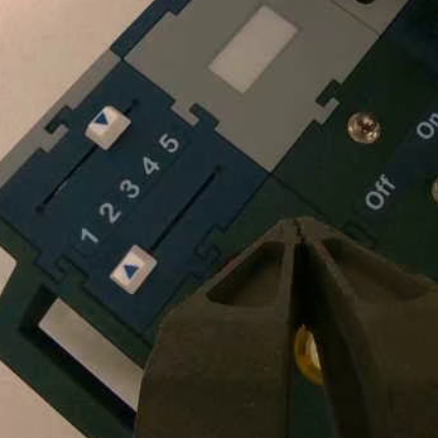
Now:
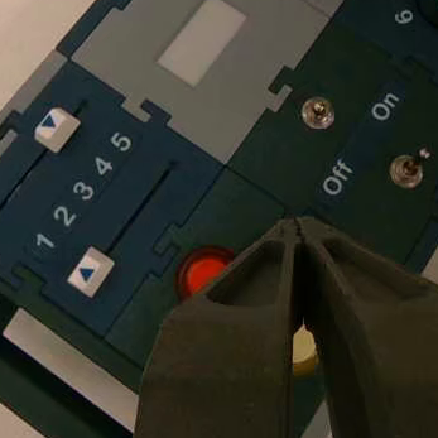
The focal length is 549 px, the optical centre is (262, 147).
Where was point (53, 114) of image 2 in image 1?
[106, 111]
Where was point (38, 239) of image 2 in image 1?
[83, 233]
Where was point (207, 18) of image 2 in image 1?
[259, 28]
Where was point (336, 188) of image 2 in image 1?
[378, 203]
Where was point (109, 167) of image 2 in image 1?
[156, 167]
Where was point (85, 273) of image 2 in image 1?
[129, 270]
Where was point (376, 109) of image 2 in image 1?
[421, 127]
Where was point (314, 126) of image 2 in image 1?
[359, 140]
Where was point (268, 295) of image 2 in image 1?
on the gripper
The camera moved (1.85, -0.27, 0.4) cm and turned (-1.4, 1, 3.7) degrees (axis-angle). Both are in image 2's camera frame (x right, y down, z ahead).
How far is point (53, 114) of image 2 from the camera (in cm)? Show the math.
Match in image 1: (106, 111)
Lens distortion: small
Corrected for the turn = (106, 111) rotated by (1.4, -1, -3.7) degrees = (93, 108)
Disparity in x = 93 - 53 = 40 px
Pixels from centre = 93 - 262 = -169 px
Depth = (focal length × move right - pixels from centre × move ahead) / disparity = (549 × 1.85 - (-169) × 0.4) / 40 = (1015.65 - (-67.6)) / 40 = 1083.25 / 40 = 27.1 cm
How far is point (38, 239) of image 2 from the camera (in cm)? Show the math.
Match in image 1: (83, 233)
Lens distortion: small
Corrected for the turn = (83, 233) rotated by (1.4, -1, -3.7) degrees = (79, 231)
Disparity in x = 79 - 38 = 41 px
Pixels from centre = 79 - 262 = -183 px
Depth = (focal length × move right - pixels from centre × move ahead) / disparity = (549 × 1.85 - (-183) × 0.4) / 41 = (1015.65 - (-73.2)) / 41 = 1088.85 / 41 = 26.6 cm
